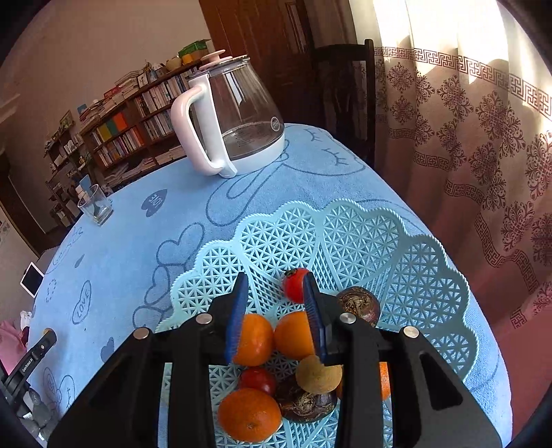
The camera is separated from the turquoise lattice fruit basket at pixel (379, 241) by 15.7 cm.
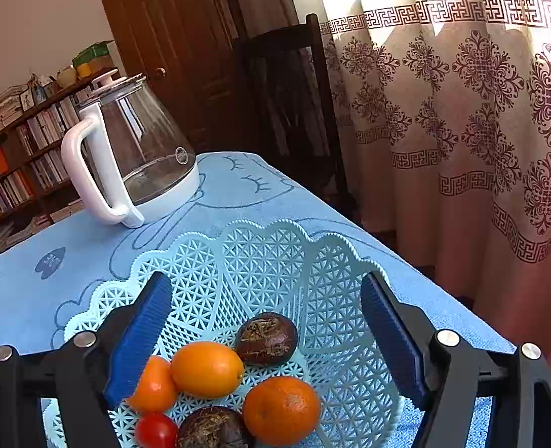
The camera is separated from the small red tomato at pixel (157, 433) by 13.8 cm.
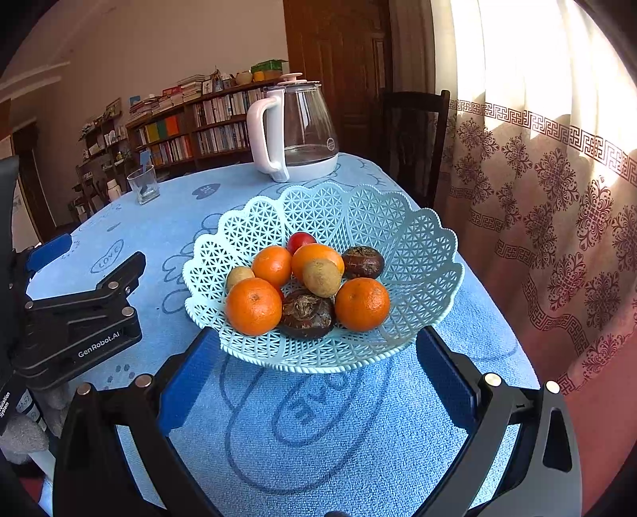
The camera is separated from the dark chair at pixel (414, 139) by 107.5 cm.
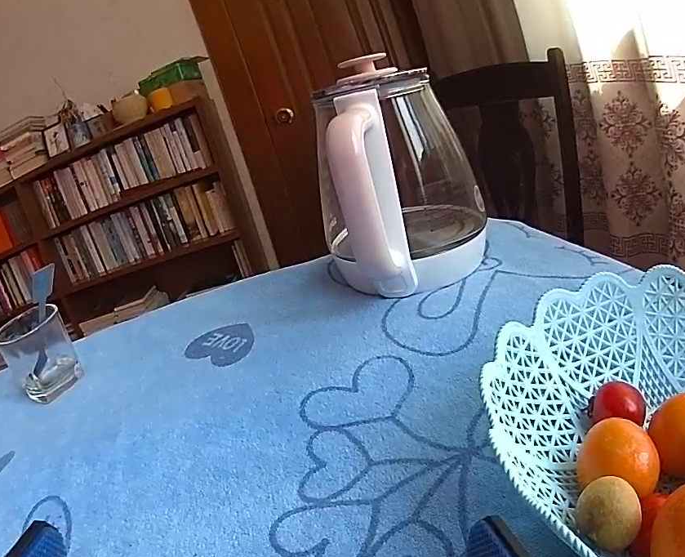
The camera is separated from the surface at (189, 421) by 31.7 cm.
